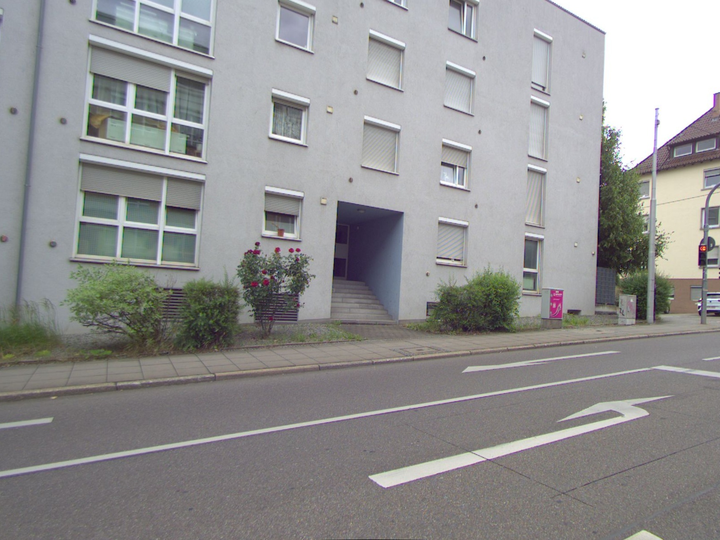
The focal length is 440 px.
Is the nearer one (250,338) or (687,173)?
(250,338)

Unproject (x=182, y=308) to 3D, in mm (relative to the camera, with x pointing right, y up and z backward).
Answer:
(-3659, -762, -9275)

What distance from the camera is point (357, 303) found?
15.2m

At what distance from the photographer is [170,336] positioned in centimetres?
931

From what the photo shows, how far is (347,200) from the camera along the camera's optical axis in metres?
14.2

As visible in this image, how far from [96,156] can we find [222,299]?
4.76 metres

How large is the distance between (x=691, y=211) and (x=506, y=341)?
3247cm

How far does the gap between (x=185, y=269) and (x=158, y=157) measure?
9.13ft

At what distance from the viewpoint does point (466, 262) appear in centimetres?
1637

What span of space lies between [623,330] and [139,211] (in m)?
14.2

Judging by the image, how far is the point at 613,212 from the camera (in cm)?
2042

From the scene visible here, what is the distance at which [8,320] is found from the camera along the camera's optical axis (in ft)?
30.0

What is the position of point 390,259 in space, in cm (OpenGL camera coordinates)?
(108, 35, -1529)

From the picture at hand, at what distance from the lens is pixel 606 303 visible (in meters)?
20.8

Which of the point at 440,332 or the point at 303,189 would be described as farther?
the point at 303,189

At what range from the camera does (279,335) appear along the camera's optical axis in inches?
425

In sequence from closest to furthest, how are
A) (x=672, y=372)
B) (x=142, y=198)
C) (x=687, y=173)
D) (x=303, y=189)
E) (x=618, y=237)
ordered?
1. (x=672, y=372)
2. (x=142, y=198)
3. (x=303, y=189)
4. (x=618, y=237)
5. (x=687, y=173)

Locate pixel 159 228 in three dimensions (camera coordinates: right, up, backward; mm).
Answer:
(-5113, 1011, -11569)

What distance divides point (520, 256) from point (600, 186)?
24.0 feet

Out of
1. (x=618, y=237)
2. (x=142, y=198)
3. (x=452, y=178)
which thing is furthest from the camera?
(x=618, y=237)

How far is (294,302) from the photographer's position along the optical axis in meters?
10.7

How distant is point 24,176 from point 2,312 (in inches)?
114

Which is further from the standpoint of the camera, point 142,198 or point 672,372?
point 142,198
